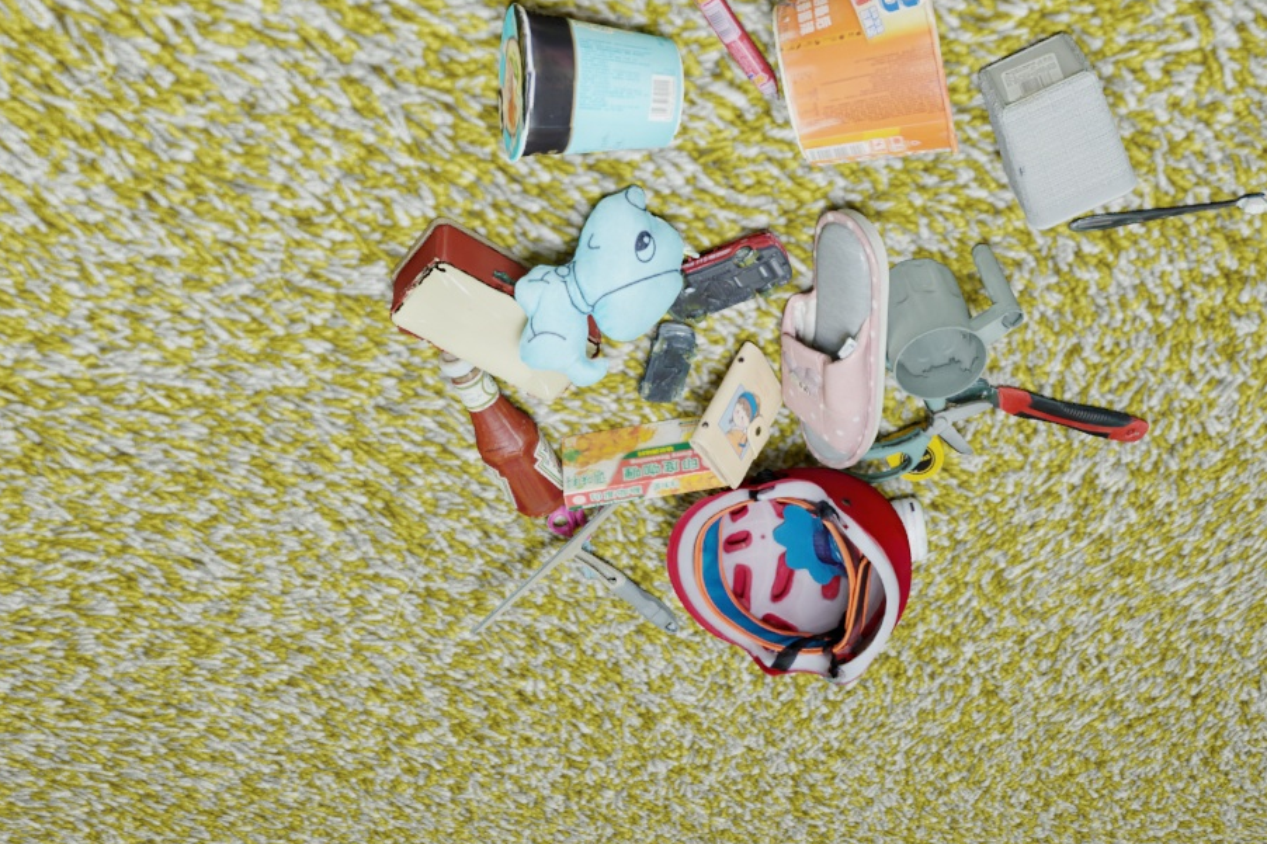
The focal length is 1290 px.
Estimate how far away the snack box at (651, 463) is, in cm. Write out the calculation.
Opposite edges: (565, 503), (718, 478)
True size ≈ 14.8 cm
Apparent size = √((718 − 565)² + (503 − 478)²) = 155 px
Depth = focal length × true size / apparent size = 1290 × 14.8 / 155 = 123.2 cm
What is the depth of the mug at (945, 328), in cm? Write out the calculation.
Opposite edges: (932, 259), (932, 400)
True size ≈ 12.4 cm
Apparent size = 400 − 259 = 141 px
Depth = focal length × true size / apparent size = 1290 × 12.4 / 141 = 113.4 cm
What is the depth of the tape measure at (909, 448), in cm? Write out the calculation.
Opposite edges: (874, 447), (947, 447)
True size ≈ 7.4 cm
Apparent size = 947 − 874 = 73 px
Depth = focal length × true size / apparent size = 1290 × 7.4 / 73 = 130.8 cm
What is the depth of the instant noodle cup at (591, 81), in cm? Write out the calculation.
Opposite edges: (500, 81), (683, 81)
True size ≈ 13.4 cm
Apparent size = 683 − 500 = 183 px
Depth = focal length × true size / apparent size = 1290 × 13.4 / 183 = 94.5 cm
